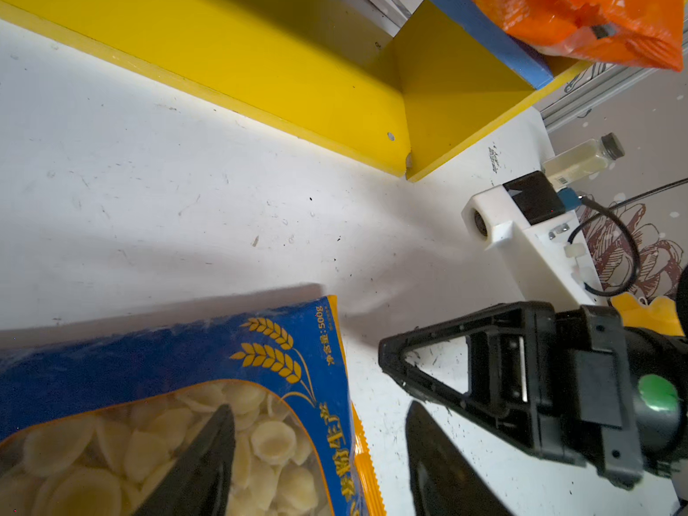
Measured left/right from the fingertips, the orange bag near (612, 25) sits 15 centimetres right.
Per the wrist feed, pointing the jaws at the orange bag needs a move up.
The orange bag has a depth from the camera of 15 centimetres.
